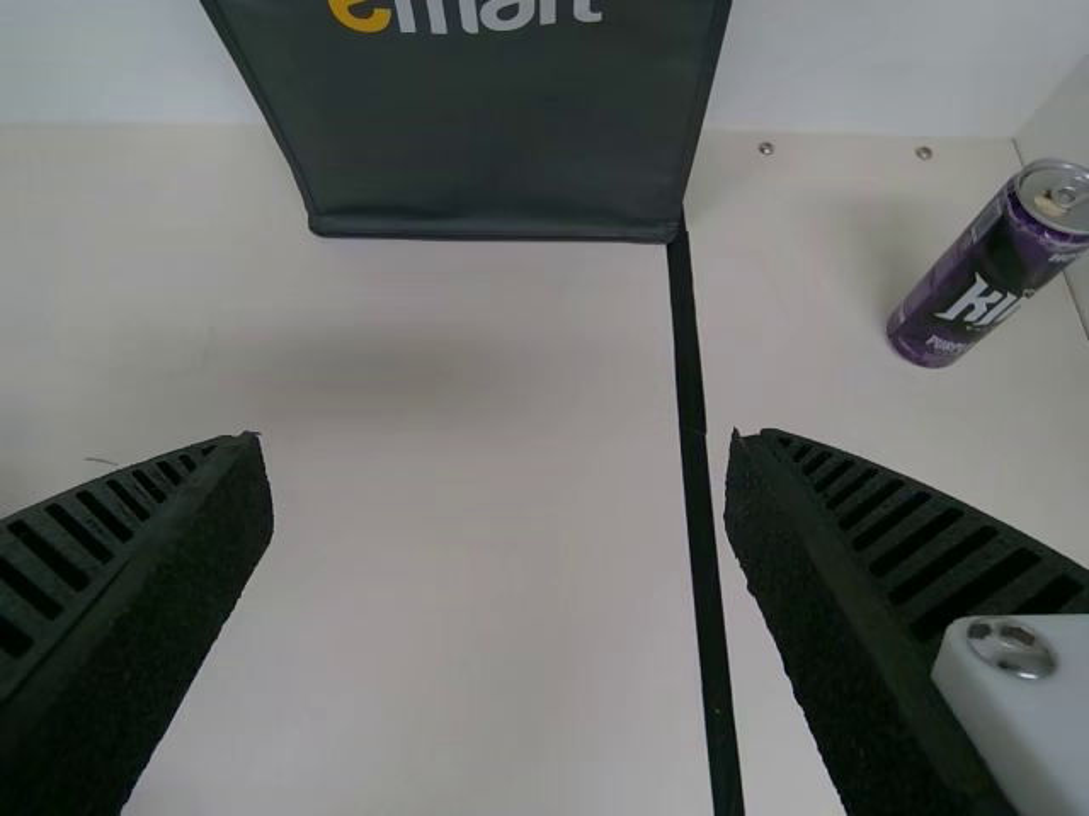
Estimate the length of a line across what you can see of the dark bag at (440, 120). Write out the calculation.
Real size: about 28.8 cm
Endpoints: (267, 120), (701, 120)
Size in pixels = 701 - 267 = 434 px
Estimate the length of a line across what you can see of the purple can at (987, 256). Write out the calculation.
Real size: about 5.4 cm
Endpoints: (964, 233), (1028, 296)
Size in pixels = sqrt((1028 - 964)^2 + (296 - 233)^2) = 90 px
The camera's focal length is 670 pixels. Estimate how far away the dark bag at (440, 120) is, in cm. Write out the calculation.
Depth = focal length * real size / size in pixels = 670 * 28.8 / 434 = 44.5 cm
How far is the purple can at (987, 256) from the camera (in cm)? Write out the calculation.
Depth = focal length * real size / size in pixels = 670 * 5.4 / 90 = 40.2 cm
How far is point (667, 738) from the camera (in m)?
0.387
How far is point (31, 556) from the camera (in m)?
0.078
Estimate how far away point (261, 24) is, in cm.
37.5
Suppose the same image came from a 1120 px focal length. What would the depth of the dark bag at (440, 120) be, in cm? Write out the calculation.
Depth = focal length * real size / size in pixels = 1120 * 28.8 / 434 = 74.3 cm
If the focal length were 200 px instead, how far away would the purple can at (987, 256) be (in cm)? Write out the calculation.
Depth = focal length * real size / size in pixels = 200 * 5.4 / 90 = 12.0 cm
